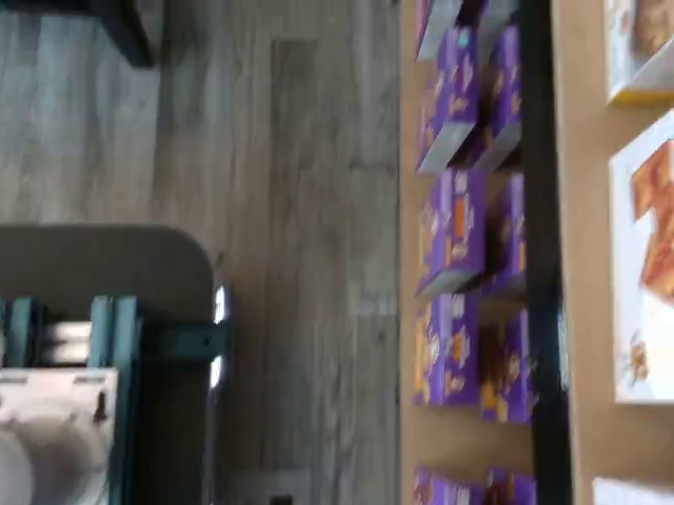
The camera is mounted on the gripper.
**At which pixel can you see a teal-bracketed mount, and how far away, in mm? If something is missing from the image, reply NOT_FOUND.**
[117, 337], 664 mm

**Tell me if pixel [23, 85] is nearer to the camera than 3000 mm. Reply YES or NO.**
YES

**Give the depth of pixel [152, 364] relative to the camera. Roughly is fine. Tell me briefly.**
722 mm from the camera.

